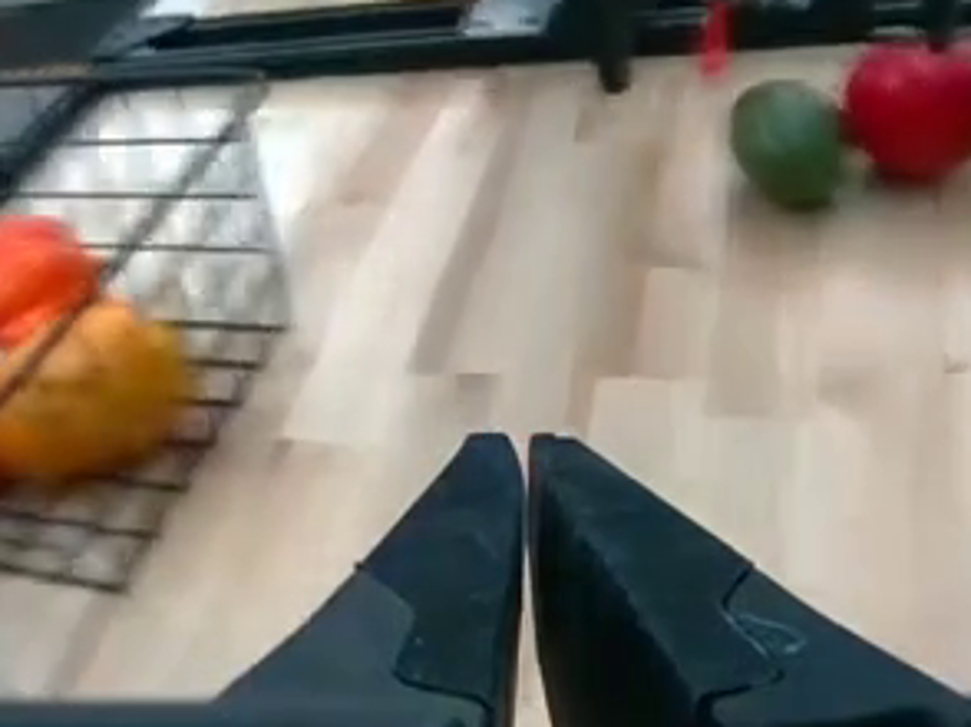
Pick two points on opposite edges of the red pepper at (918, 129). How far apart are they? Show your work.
True size ~ 6.2 cm
Endpoints: (918, 44), (918, 183)
Size in the image = 183 - 44 = 139 px
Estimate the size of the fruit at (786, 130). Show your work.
True size ~ 5.7 cm
Endpoints: (786, 84), (786, 206)
Size in the image = 206 - 84 = 122 px
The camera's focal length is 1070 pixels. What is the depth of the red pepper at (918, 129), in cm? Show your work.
Depth = focal length * true size / size in the image = 1070 * 6.2 / 139 = 47.7 cm
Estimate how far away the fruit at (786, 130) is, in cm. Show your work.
Depth = focal length * true size / size in the image = 1070 * 5.7 / 122 = 50.0 cm
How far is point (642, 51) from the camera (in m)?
0.65
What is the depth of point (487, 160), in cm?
59.9
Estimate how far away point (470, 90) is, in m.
0.67
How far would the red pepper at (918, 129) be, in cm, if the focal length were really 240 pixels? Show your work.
Depth = focal length * true size / size in the image = 240 * 6.2 / 139 = 10.7 cm
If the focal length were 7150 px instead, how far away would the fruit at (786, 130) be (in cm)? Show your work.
Depth = focal length * true size / size in the image = 7150 * 5.7 / 122 = 334.1 cm
